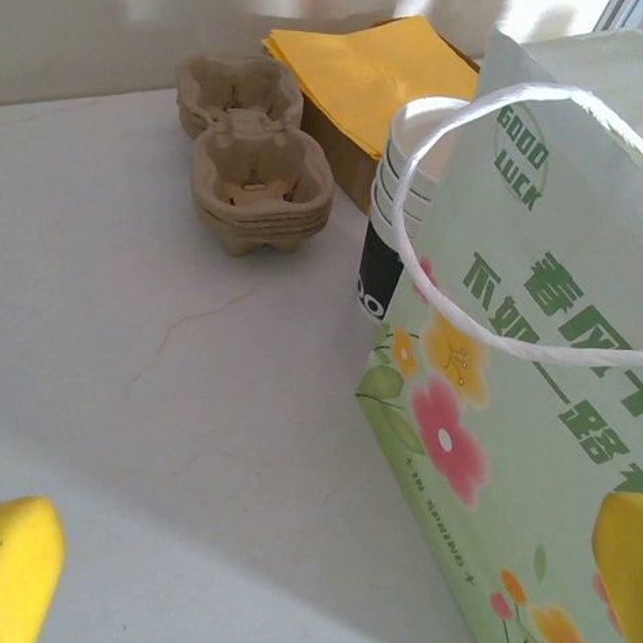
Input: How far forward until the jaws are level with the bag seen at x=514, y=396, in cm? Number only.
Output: 11.2
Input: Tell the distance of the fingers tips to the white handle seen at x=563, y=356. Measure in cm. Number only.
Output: 9.3
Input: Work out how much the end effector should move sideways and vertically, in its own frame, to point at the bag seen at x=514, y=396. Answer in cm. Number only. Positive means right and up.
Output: [7.7, -4.7]
